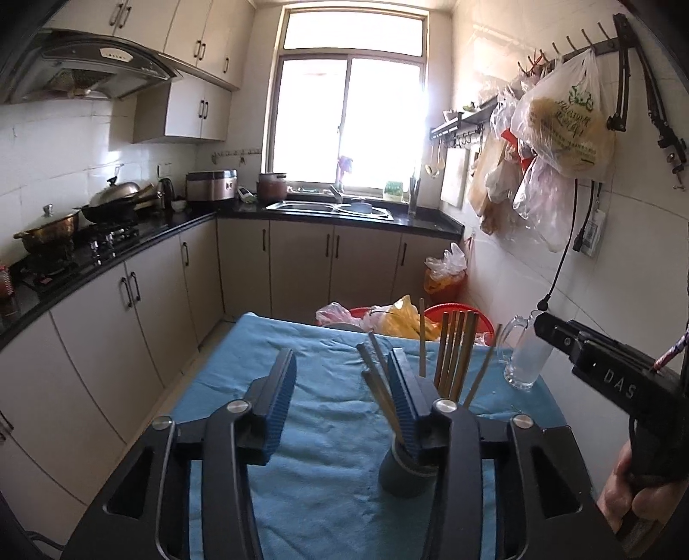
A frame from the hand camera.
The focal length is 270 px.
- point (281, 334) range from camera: 0.551 meters.
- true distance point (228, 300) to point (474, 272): 1.523 meters.
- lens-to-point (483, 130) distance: 1.007 meters.
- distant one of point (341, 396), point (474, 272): Point (474, 272).
